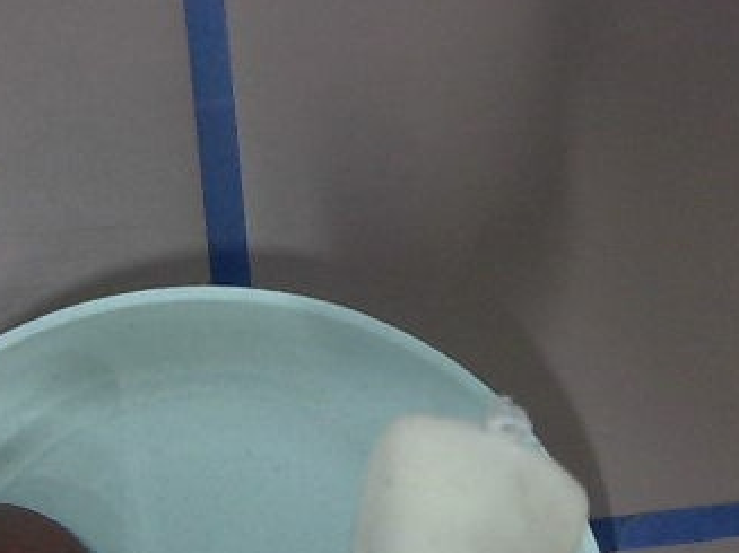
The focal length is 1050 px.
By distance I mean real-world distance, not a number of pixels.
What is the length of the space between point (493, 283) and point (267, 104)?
2.90 inches

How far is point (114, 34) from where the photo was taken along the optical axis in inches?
10.11

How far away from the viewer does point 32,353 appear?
0.813 ft

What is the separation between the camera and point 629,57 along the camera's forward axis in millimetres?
266

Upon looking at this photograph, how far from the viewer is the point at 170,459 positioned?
0.884 ft

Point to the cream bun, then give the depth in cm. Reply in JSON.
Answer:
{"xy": [473, 518], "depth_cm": 16.7}

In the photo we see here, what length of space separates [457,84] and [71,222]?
4.06 inches

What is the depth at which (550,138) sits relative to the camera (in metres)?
0.268

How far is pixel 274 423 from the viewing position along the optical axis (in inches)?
10.62

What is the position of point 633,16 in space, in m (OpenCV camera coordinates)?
(0.067, -0.066, 0.265)

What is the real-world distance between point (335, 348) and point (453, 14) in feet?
0.291

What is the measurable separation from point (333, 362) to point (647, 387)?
0.280 feet

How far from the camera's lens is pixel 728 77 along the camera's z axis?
0.881 ft

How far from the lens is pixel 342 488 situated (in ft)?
0.897

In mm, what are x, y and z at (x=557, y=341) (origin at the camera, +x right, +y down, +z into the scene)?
(49, 17, 275)
